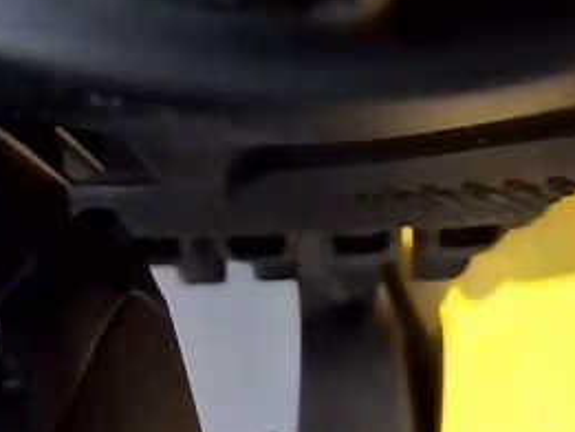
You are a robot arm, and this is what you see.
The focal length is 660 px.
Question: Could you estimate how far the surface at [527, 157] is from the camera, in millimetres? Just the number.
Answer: 72

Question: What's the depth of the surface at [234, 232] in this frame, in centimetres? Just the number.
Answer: 9.2

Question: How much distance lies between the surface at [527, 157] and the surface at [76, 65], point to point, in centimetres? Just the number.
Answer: 4.5

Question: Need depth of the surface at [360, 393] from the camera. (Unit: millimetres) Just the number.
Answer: 165

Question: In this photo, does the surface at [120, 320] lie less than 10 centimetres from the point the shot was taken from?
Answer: Yep

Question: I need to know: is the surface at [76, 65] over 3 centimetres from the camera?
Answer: Yep

